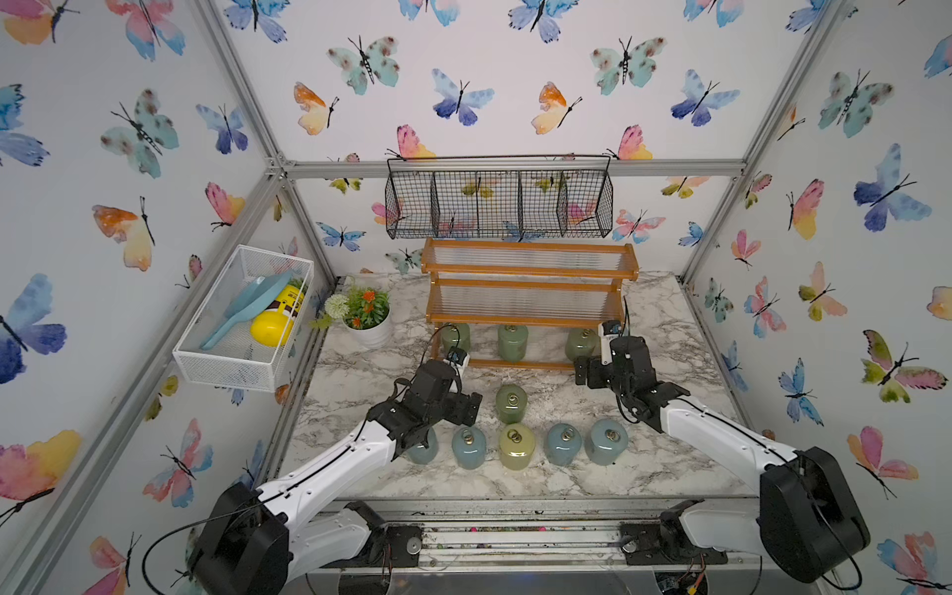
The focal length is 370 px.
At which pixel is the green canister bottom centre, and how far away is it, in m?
(513, 338), 0.970 m
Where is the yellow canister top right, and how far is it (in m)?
(517, 443), 0.801 m
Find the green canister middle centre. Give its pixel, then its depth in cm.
(510, 400), 86.4 cm
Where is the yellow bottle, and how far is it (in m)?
(271, 328), 0.711 m
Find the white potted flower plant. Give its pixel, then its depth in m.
(365, 314), 0.966 m
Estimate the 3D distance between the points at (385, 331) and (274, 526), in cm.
62.1
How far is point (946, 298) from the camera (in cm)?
54.9
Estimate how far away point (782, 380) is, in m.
0.87
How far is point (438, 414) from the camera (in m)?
0.68
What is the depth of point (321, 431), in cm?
91.5
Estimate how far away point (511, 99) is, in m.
0.85
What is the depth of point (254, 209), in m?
0.83
